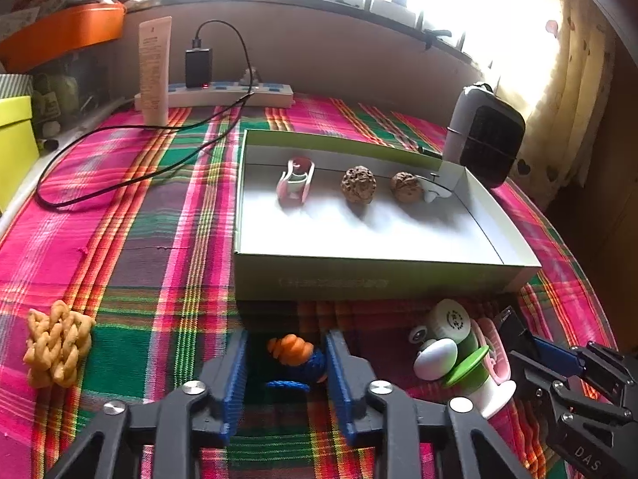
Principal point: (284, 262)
where is the tube relative to the camera? answer as x, y, z in inches, using x right, y down, z forward. Answer: (-6.1, -9.2, 8.7)
Find the power strip in the camera frame (x right, y down, z forward) and report its coordinates in inches. Answer: (-3.8, -10.2, 13.4)
Measured from the camera, what are the coordinates of the pink clip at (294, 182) along x right, y down, z forward? Please use inches. Answer: (0.2, -2.4, 7.6)
